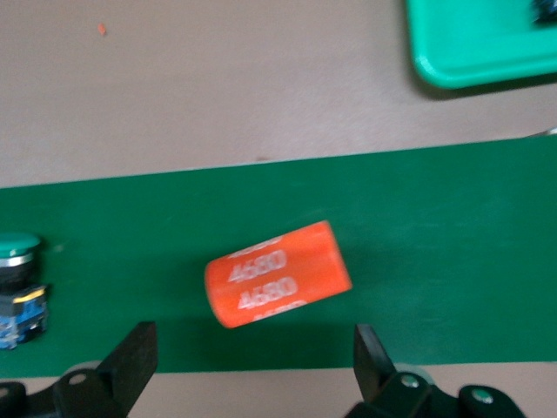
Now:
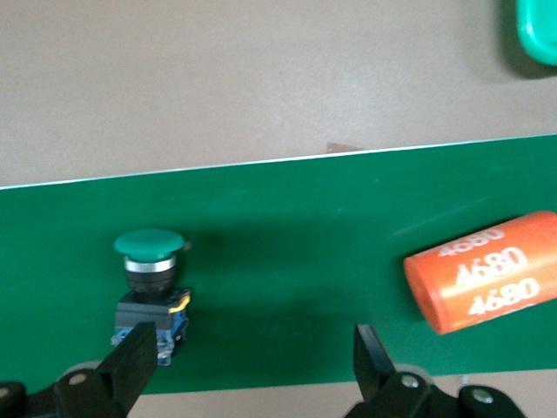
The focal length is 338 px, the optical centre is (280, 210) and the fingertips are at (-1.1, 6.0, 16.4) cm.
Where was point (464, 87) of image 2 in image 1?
[376, 107]
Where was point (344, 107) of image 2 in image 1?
[269, 125]
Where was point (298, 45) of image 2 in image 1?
[231, 72]
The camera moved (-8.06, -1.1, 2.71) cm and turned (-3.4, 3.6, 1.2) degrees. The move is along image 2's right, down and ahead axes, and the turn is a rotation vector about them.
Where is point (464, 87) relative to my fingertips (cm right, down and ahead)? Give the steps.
Same point in image 1: (376, 107)
Lens distortion: small
Without the rotation = (376, 107) rotated by (3.4, -3.6, -1.2) degrees = (353, 85)
Disparity in x = 353 - 464 = -111 px
Pixels from centre = 353 - 280 = 73 px
Depth = (focal length * move right - pixels from centre * move ahead) / disparity = (338 * (-8.06) - 73 * 2.71) / (-111) = (-2724.28 - 197.83) / (-111) = -2922.11 / (-111) = 26.3 cm
Right of the camera ≈ 14.5 cm
Down from the camera ≈ -9.7 cm
Offset = (right, down, depth) - fingertips = (14.5, -9.7, 26.3) - (-1.1, 6.0, 16.4) = (15.6, -15.7, 9.9) cm
Is that point where the fingertips would close? no
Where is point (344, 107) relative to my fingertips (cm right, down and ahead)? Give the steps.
Same point in image 1: (269, 125)
Lens distortion: small
Without the rotation = (269, 125) rotated by (3.4, -3.6, -1.2) degrees = (245, 103)
Disparity in x = 245 - 344 = -99 px
Pixels from centre = 245 - 280 = -35 px
Depth = (focal length * move right - pixels from centre * move ahead) / disparity = (338 * (-8.06) - (-35) * 2.71) / (-99) = (-2724.28 - (-94.85)) / (-99) = -2629.43 / (-99) = 26.6 cm
Right of the camera = (x - centre x) * depth / focal length = (344 - 280) * 26.6 / 338 = 5.0 cm
Down from the camera = (y - centre y) * depth / focal length = (107 - 210) * 26.6 / 338 = -8.1 cm
Offset = (right, down, depth) - fingertips = (5.0, -8.1, 26.6) - (-1.1, 6.0, 16.4) = (6.1, -14.1, 10.2) cm
Is that point where the fingertips would close? no
